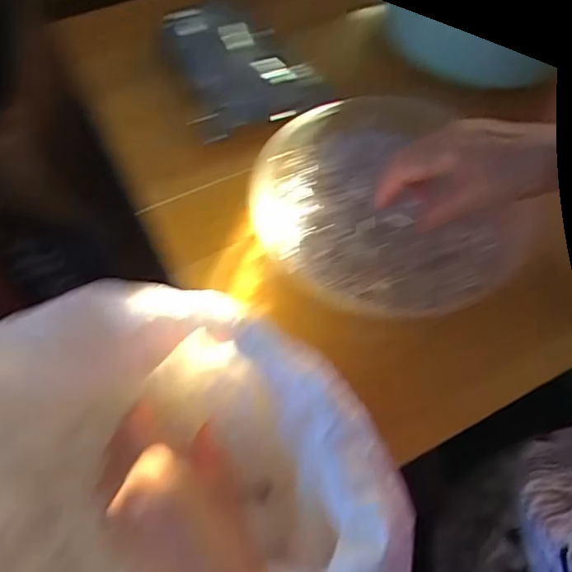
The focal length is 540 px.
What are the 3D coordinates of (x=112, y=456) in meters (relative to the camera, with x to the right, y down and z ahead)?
(-0.113, 0.111, 0.354)

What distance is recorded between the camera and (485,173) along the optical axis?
0.406 meters

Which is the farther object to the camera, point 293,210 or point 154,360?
point 293,210

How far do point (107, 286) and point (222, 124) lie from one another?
275 millimetres

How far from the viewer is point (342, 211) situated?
0.487 metres

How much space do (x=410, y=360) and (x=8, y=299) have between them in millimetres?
746

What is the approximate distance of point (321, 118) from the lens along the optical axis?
50.3cm

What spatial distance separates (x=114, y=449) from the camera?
1.162ft

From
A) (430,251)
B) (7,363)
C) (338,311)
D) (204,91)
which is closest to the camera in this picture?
(7,363)

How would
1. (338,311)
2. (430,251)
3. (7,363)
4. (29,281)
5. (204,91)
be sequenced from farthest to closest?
1. (29,281)
2. (204,91)
3. (430,251)
4. (338,311)
5. (7,363)

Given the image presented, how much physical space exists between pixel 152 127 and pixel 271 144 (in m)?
0.118

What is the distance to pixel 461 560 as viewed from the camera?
1.350 feet

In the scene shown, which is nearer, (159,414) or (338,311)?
(159,414)

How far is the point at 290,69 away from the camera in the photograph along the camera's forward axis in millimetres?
618

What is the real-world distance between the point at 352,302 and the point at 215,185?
180 millimetres

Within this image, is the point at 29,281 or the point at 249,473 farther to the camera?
the point at 29,281

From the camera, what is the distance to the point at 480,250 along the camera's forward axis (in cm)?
45.8

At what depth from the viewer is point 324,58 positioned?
65.2 centimetres

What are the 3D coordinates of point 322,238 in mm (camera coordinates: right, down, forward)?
(32, -41, 470)

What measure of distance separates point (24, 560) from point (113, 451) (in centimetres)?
10.1

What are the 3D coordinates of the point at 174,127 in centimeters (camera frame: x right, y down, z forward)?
(-10.7, -15.1, 51.9)

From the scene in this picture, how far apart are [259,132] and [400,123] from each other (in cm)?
14.0

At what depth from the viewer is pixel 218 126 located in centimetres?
53.3
